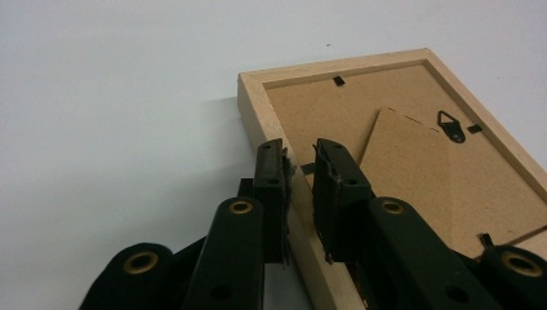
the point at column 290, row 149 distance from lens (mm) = 115
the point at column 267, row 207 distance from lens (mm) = 77
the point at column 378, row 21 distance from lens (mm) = 234
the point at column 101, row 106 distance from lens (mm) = 150
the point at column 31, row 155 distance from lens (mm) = 130
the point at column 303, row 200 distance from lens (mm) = 99
